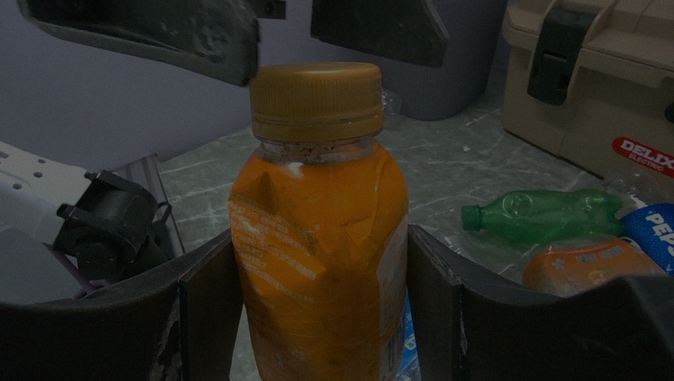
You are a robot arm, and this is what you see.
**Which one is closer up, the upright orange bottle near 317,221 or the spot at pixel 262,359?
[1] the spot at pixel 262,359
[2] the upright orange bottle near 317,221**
2

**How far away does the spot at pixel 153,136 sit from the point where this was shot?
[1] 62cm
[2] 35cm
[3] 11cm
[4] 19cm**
1

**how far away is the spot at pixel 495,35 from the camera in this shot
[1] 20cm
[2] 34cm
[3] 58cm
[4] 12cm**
3

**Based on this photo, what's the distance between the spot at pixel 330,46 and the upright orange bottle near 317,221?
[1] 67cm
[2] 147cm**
1

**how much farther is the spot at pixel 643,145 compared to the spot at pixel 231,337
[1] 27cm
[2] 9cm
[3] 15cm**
1

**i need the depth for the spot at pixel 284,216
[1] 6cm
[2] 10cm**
2

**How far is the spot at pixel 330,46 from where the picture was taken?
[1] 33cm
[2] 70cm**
2

